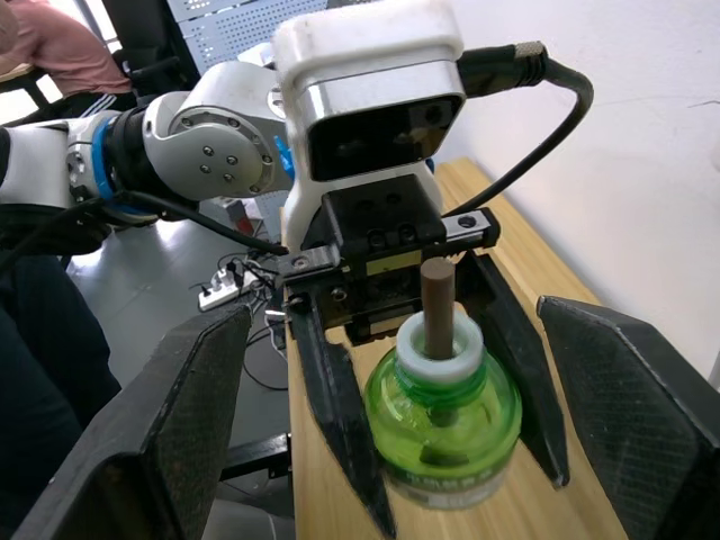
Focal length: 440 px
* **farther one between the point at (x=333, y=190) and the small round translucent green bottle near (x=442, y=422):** the point at (x=333, y=190)
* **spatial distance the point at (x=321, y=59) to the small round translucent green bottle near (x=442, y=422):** 9.0 centimeters
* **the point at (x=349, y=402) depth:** 12.0 centimeters
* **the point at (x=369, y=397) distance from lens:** 12.2 centimeters
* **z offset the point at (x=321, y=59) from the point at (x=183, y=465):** 2.8 centimeters
